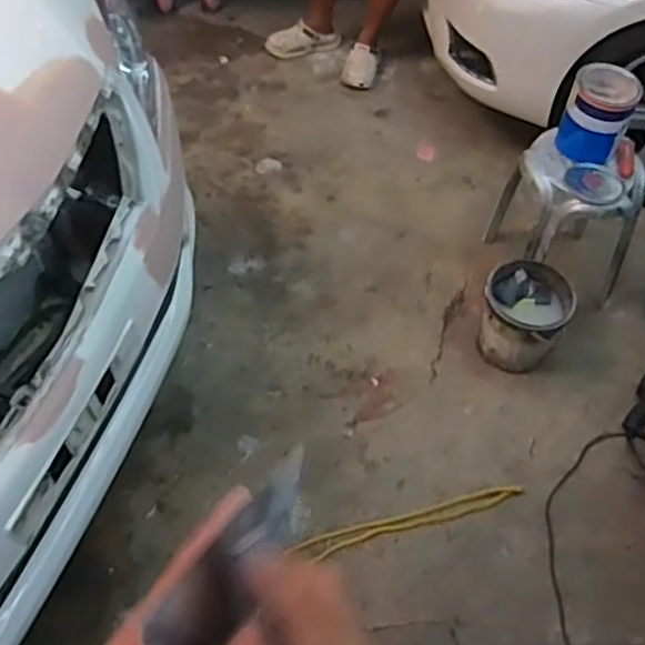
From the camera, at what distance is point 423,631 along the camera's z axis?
4.993ft

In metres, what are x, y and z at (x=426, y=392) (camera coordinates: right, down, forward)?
(0.292, 0.187, 1.878)

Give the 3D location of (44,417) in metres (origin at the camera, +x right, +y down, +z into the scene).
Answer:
(-0.414, 0.142, 1.136)

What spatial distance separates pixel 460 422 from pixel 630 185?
2.535 ft

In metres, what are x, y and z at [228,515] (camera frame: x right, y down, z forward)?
(-0.049, 0.105, 0.398)

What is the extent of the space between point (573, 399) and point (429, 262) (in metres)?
0.629

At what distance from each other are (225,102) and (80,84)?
5.253ft

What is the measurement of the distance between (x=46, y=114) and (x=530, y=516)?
1.348 meters

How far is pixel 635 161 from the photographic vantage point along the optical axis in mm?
1753

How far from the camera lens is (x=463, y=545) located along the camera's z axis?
162.9 centimetres

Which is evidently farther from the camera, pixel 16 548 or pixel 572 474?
pixel 572 474

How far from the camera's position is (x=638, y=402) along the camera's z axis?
1841 mm

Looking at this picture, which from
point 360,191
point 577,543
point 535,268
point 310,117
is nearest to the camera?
point 577,543

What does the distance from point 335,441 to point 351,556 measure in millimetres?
288

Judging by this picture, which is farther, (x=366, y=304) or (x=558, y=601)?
(x=366, y=304)

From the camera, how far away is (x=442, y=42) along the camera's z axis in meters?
2.524

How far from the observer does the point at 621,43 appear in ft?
6.400

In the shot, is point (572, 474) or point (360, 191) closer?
point (572, 474)

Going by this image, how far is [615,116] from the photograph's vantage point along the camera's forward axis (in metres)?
1.682

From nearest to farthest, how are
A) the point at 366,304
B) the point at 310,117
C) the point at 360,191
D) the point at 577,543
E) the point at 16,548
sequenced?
the point at 16,548 → the point at 577,543 → the point at 366,304 → the point at 360,191 → the point at 310,117

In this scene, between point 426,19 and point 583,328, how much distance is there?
1409mm

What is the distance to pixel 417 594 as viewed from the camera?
1565mm

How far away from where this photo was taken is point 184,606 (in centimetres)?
36.6
